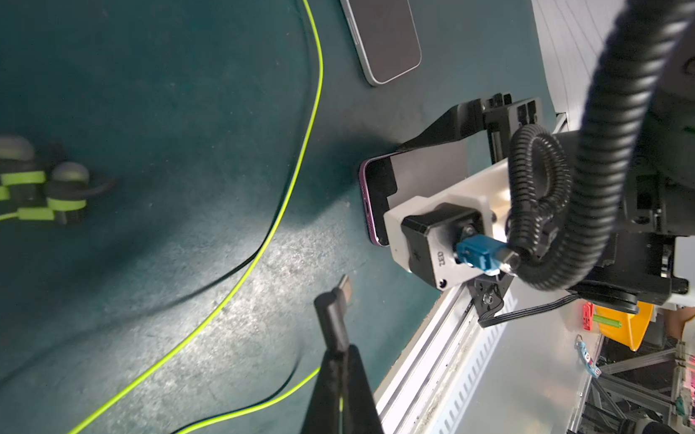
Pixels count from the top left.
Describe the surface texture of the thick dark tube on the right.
Ridged, with closely spaced rings
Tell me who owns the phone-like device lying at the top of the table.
Can't tell from the photo
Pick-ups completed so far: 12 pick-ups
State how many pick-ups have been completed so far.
12 pick-ups
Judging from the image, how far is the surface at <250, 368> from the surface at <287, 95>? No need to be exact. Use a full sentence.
Measured point to point, the surface at <250, 368> and the surface at <287, 95> are 169mm apart.
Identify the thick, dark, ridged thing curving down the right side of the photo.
It is a corrugated flexible tube, like a protective sleeve for cables.
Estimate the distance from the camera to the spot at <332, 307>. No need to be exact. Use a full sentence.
Seen from the camera, the spot at <332, 307> lies at a depth of 86mm.
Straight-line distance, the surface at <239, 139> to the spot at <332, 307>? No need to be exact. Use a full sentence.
The surface at <239, 139> and the spot at <332, 307> sit about 125mm from each other.
